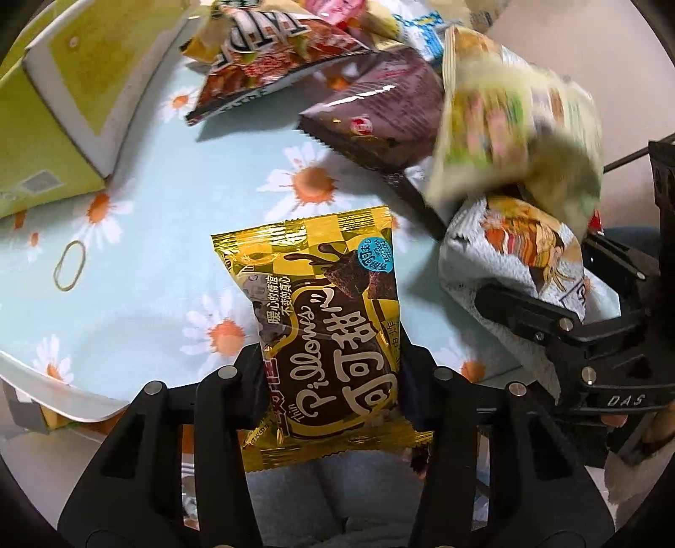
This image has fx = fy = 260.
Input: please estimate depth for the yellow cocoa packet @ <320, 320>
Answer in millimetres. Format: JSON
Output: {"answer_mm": 87}
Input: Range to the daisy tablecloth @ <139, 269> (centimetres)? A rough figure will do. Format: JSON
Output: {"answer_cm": 12}
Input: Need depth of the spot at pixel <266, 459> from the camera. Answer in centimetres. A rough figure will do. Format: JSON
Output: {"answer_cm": 9}
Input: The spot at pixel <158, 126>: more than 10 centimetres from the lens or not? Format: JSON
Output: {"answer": true}
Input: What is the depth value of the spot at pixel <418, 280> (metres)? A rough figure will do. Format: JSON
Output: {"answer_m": 0.16}
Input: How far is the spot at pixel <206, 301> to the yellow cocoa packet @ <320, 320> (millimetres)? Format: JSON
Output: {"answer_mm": 76}
